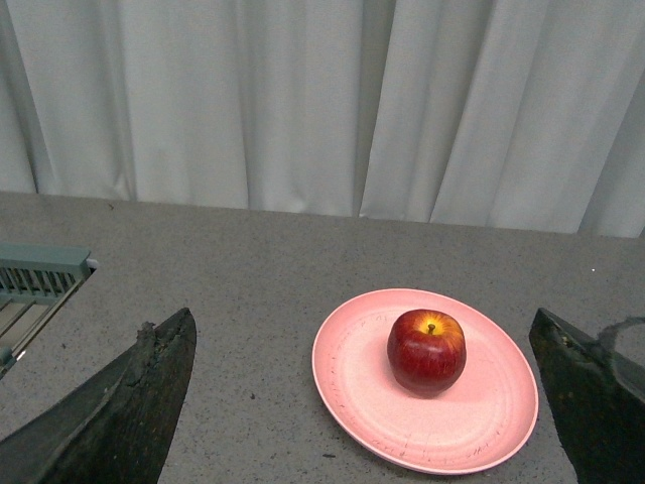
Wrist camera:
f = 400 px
[request] Give me the signed offset of the apple from the camera along each of the axes x forward, y right, z down, in cm.
[reply] [37.2, 9.7, 9.5]
